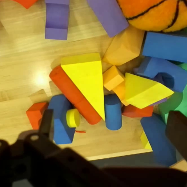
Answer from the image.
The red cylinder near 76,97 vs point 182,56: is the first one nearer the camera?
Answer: nope
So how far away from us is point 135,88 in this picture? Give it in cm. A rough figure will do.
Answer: 38 cm
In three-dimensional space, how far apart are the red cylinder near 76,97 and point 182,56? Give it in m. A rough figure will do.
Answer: 0.20 m
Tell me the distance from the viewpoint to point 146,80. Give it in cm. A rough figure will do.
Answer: 37 cm
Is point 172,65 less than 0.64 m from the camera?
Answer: yep
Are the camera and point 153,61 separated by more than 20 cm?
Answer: yep
